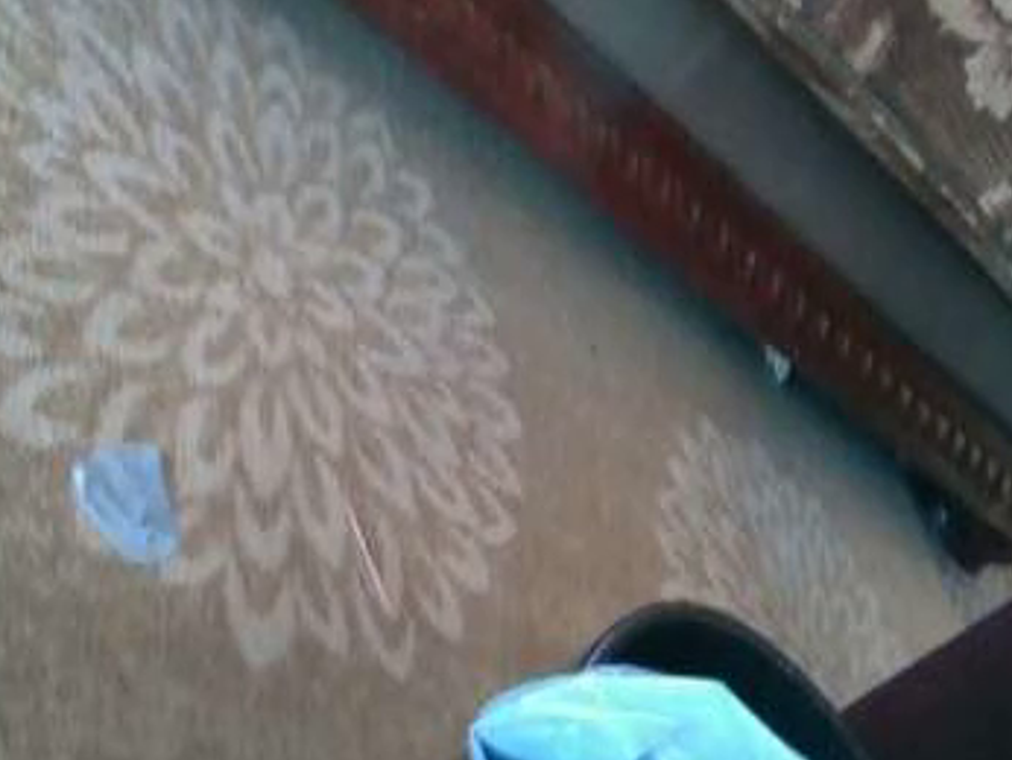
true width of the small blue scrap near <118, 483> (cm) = 4.4
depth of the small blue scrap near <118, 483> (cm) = 50.2
